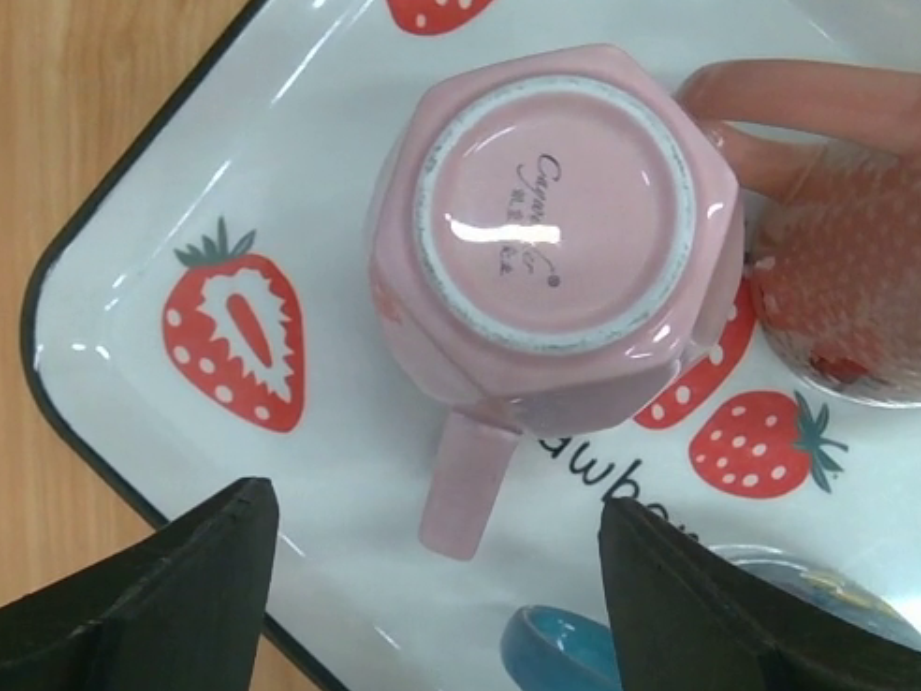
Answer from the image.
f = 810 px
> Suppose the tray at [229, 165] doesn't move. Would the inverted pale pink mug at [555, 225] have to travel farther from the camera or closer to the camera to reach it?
Farther
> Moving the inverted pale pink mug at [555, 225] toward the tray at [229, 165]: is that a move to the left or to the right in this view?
Left
